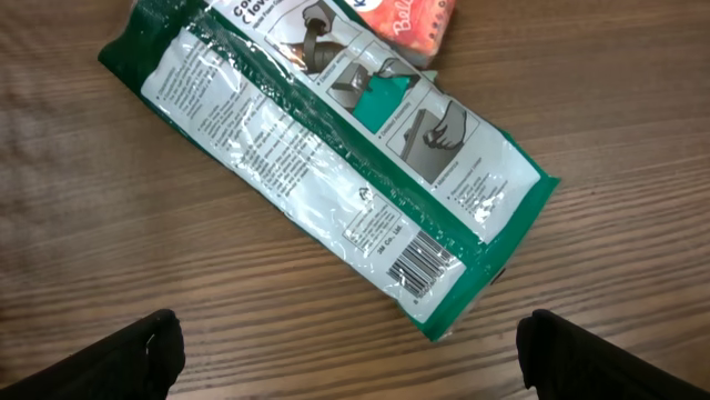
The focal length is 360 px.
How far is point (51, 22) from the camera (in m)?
0.239
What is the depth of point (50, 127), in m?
0.236
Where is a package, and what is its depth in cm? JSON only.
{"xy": [413, 188], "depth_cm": 22.5}
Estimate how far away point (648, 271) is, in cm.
29.2
